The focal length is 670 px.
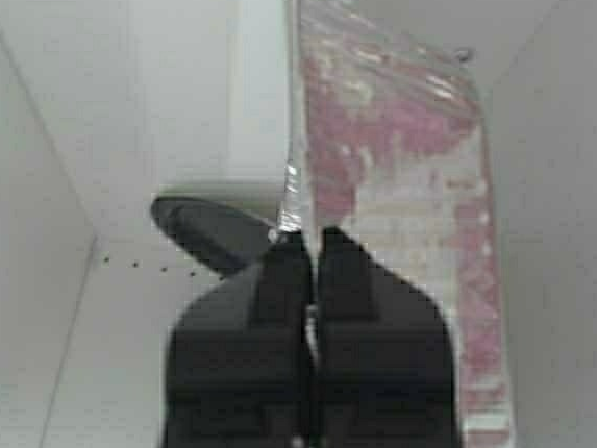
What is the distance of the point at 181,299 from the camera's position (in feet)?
2.384

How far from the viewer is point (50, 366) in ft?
2.046

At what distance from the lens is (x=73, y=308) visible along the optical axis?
68.3cm

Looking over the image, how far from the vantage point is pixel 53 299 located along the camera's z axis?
619 mm

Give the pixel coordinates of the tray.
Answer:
(394, 193)
